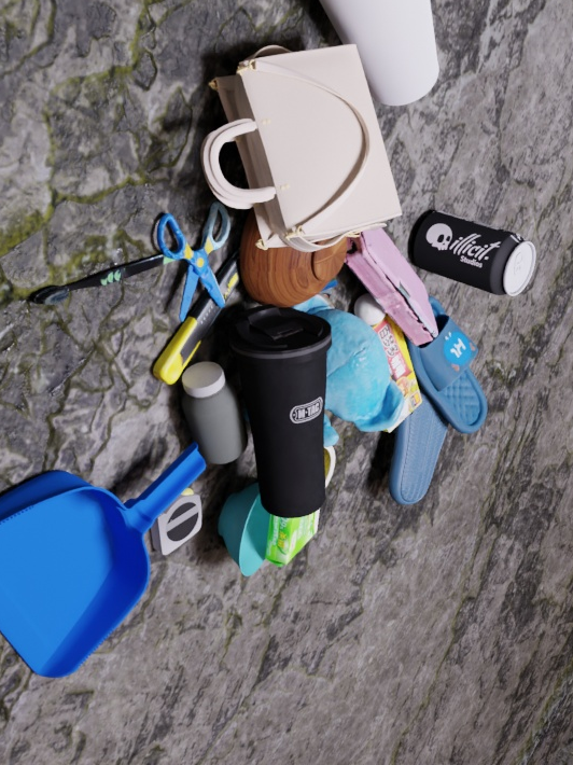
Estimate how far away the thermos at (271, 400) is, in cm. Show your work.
Opposite edges: (275, 306), (275, 516)
Actual size across the line of sight ~ 22.4 cm
Apparent size = 516 - 306 = 210 px
Focal length ~ 990 px
Depth = focal length * actual size / apparent size = 990 * 22.4 / 210 = 105.6 cm
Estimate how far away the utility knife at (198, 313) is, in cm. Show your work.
Opposite edges: (236, 259), (158, 380)
Actual size across the line of sight ~ 14.8 cm
Apparent size = sqrt((236 - 158)**2 + (380 - 259)**2) = 144 px
Depth = focal length * actual size / apparent size = 990 * 14.8 / 144 = 101.8 cm
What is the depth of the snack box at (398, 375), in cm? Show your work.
Opposite edges: (383, 315), (411, 413)
Actual size across the line of sight ~ 13.4 cm
Apparent size = sqrt((411 - 383)**2 + (413 - 315)**2) = 102 px
Depth = focal length * actual size / apparent size = 990 * 13.4 / 102 = 130.1 cm
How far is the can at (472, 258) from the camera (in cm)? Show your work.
Opposite edges: (411, 232), (535, 274)
Actual size across the line of sight ~ 16.7 cm
Apparent size = sqrt((535 - 411)**2 + (274 - 232)**2) = 131 px
Depth = focal length * actual size / apparent size = 990 * 16.7 / 131 = 126.2 cm
